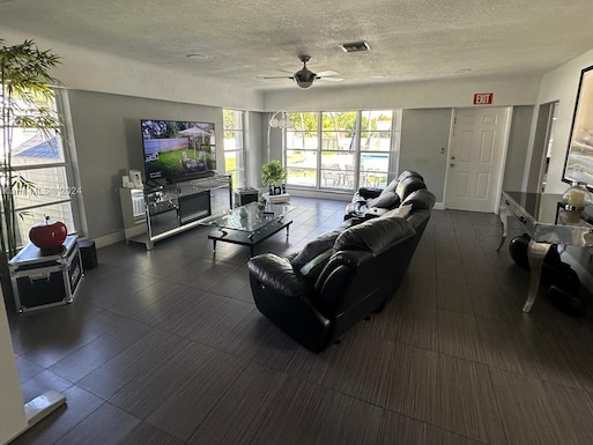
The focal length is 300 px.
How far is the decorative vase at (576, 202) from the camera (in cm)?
271.7
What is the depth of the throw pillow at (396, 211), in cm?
273.8
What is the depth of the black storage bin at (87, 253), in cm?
334.0
